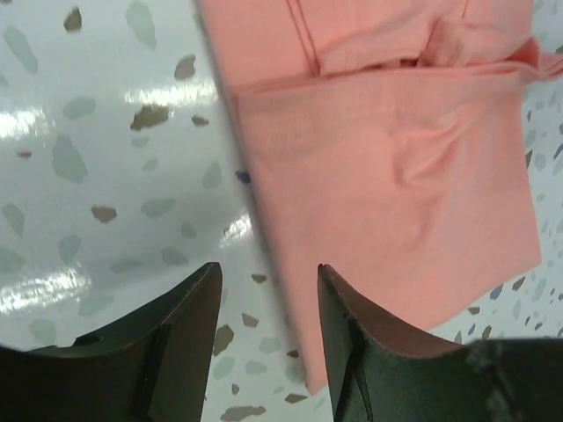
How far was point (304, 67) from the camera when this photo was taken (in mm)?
186

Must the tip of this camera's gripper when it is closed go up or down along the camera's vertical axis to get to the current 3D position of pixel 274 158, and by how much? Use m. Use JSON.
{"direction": "up", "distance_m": 0.054}

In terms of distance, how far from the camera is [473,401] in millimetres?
35

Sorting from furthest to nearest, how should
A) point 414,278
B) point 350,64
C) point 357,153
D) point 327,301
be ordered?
point 414,278, point 357,153, point 350,64, point 327,301

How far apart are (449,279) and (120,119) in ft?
0.76

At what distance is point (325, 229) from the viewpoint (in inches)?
8.13

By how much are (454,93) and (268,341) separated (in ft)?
0.63

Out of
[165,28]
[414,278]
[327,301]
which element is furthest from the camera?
[414,278]

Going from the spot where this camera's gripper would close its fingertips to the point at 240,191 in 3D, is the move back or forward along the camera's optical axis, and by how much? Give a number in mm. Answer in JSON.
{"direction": "forward", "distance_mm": 44}

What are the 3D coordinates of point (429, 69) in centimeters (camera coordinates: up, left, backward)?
(8.1, -8.0, -19.0)

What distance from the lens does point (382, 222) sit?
0.22m

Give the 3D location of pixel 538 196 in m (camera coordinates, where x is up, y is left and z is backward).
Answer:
(0.016, -0.232, -0.312)

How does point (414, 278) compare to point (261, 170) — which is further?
point (414, 278)

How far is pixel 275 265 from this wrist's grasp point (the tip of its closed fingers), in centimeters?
6.3

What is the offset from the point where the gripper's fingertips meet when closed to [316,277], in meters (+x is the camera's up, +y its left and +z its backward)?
(-0.013, -0.025, -0.056)

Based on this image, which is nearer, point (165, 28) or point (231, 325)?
point (165, 28)

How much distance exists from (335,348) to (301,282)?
0.10 metres

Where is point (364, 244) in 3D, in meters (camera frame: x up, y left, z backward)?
(-0.019, -0.049, -0.216)

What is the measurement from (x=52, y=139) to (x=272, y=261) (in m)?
0.13

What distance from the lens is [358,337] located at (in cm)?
7.4

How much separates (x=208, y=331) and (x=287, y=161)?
0.10 meters

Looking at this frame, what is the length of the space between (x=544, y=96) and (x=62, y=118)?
0.35m

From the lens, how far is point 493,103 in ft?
0.77

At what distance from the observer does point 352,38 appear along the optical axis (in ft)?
0.59

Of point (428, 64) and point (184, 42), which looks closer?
point (184, 42)

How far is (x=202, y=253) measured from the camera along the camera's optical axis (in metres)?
0.19

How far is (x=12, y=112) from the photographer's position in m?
0.14
